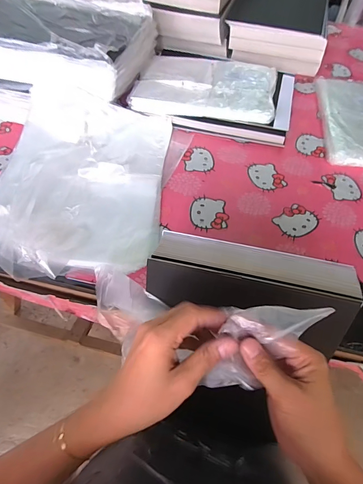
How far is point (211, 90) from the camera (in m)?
0.77
